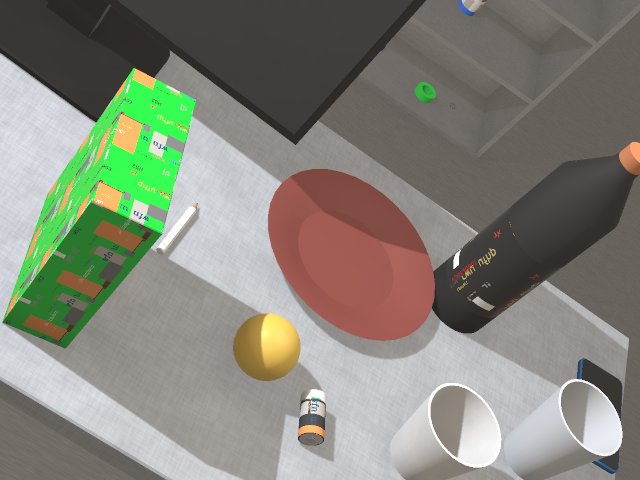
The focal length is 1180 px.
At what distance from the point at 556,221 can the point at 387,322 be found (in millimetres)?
218

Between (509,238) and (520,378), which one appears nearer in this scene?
(509,238)

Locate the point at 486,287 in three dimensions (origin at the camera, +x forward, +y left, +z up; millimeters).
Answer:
(1317, -186, -53)

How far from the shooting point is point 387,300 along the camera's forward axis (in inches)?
52.53

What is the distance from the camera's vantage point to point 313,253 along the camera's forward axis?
131.1cm

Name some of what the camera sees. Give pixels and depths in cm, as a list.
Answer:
- plate (351, 254): 134.3 cm
- cup (455, 430): 123.7 cm

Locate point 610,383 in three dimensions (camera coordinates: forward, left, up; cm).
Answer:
(146.8, -36.2, -17.9)

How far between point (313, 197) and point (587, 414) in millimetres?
391

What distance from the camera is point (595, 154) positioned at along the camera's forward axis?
3.368m

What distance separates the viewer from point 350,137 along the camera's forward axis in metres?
2.811

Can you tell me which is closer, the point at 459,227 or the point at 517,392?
the point at 517,392

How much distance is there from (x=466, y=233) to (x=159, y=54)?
44.4 centimetres

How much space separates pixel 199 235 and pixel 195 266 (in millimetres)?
41

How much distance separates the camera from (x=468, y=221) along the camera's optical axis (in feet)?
9.469

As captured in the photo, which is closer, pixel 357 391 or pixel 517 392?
pixel 357 391

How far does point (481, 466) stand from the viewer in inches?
45.72

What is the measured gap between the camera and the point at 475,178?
9.826ft

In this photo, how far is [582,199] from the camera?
1.211 meters
